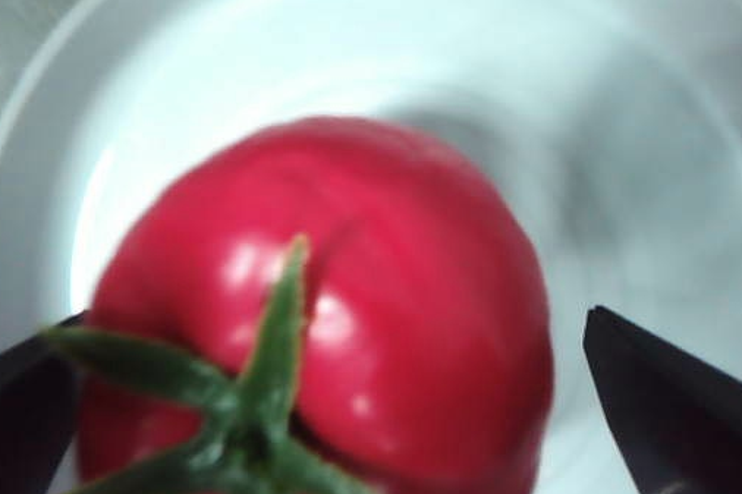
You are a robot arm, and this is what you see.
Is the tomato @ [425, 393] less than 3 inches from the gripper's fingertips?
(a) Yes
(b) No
a
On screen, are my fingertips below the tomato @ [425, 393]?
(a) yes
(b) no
b
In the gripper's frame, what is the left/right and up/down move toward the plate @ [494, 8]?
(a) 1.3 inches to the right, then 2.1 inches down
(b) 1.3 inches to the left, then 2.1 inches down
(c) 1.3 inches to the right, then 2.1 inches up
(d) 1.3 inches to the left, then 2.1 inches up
c
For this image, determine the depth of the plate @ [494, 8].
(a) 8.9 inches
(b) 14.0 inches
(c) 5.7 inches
c
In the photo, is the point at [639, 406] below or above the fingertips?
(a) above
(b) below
b
